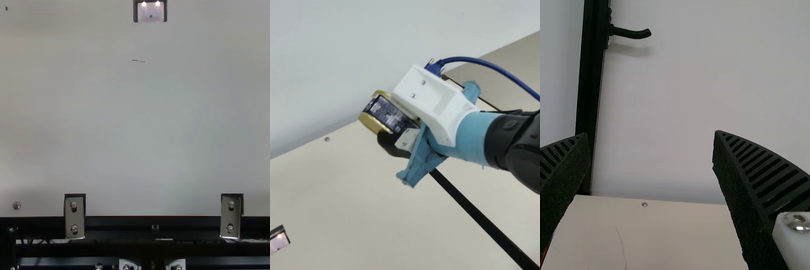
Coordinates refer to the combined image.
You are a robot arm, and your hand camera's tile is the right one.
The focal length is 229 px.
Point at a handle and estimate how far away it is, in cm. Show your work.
Position in the image: (631, 33)
Edges: (609, 29), (650, 35)
Size in pixels = sqrt((650 - 609)^2 + (35 - 29)^2) = 41 px
Actual size ≈ 9.0 cm
Depth = focal length * actual size / size in pixels = 229 * 9.0 / 41 = 50.3 cm
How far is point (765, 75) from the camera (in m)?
0.57
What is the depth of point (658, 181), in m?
0.61
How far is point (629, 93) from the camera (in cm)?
54.3
